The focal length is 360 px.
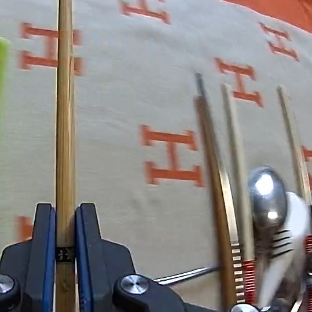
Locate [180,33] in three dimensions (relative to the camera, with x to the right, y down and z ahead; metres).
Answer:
(0.026, -0.109, 0.312)

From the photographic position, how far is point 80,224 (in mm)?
106

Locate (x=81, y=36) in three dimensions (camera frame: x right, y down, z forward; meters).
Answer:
(-0.056, -0.093, 0.264)

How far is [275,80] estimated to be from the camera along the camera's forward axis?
0.351m

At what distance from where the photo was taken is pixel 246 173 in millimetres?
288

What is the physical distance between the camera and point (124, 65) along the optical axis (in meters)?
0.271

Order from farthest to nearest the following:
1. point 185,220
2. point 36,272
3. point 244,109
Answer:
point 244,109
point 185,220
point 36,272

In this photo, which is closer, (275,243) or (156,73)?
(275,243)

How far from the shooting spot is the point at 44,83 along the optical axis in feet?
0.773

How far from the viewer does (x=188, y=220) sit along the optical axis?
0.250 m

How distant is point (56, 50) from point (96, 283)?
0.687 feet

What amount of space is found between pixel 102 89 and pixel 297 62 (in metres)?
0.251

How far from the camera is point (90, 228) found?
0.339 feet

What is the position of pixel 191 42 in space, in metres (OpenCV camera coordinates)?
(0.035, -0.101, 0.313)

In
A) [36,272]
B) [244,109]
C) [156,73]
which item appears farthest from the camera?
[244,109]

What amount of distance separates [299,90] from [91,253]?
339mm

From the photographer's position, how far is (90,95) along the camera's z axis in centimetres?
24.9

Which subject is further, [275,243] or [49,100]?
[275,243]

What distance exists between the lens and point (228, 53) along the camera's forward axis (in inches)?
13.07

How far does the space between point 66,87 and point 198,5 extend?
0.258m

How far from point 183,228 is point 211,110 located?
0.339ft

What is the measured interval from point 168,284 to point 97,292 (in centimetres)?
15.6

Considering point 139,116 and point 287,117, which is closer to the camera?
point 139,116
